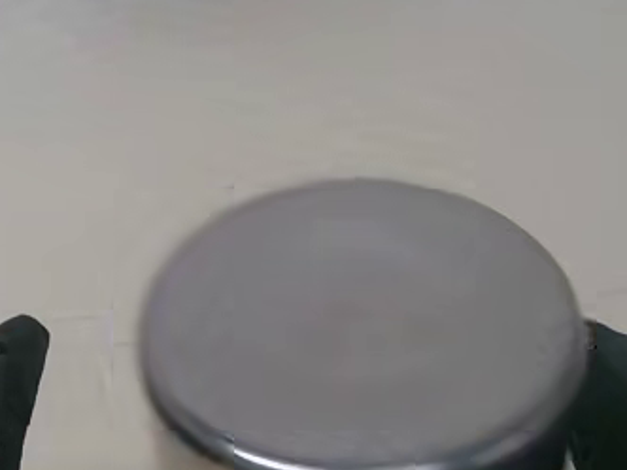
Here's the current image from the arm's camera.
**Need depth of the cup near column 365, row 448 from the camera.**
66 mm.

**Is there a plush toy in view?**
No, there isn't one.

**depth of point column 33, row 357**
93 mm.

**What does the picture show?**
It shows a round, grey, metallic-looking object close to the camera, over a pale surface.

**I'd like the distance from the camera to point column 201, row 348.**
76 mm.

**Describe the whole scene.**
A smooth, round grey object with a shiny rim fills much of the lower part of the view, between dark gripper fingers at the left and right edges. Behind it is a plain, pale surface with faint lines, and the image is slightly blurry.

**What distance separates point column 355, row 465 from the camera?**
66 mm.

